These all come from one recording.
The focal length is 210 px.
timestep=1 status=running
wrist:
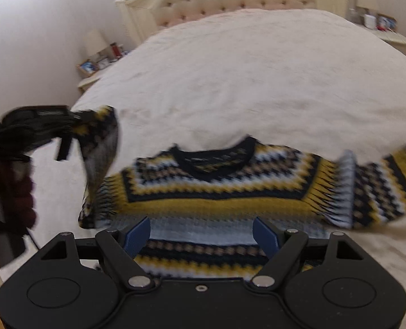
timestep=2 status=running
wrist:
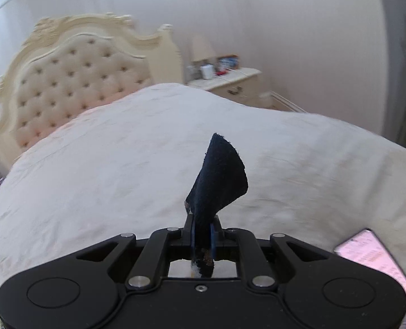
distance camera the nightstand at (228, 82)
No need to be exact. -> About 1.41 m.
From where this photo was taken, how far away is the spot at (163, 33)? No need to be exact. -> About 1.34 m.
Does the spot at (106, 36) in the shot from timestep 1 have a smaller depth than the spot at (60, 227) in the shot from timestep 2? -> No.
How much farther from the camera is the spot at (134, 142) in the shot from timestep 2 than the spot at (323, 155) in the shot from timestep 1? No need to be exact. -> 0.44 m.
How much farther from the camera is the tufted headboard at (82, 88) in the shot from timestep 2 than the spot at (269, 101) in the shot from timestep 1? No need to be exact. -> 0.79 m.
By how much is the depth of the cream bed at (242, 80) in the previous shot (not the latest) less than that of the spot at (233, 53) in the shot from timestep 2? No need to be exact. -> 0.95 m.
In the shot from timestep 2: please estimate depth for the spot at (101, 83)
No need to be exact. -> About 1.35 m.
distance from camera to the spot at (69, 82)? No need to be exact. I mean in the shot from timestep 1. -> About 1.50 m.
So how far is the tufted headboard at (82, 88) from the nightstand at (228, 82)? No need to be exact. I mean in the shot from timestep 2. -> About 1.07 m.
